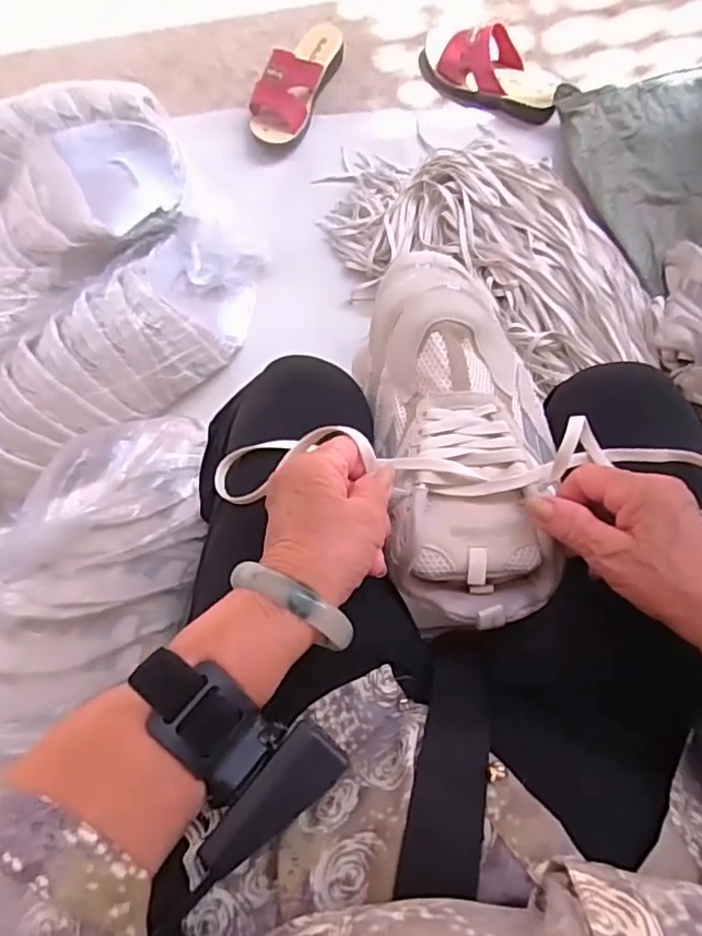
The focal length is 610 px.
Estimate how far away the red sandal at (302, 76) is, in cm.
92.6
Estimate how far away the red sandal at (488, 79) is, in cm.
92.4
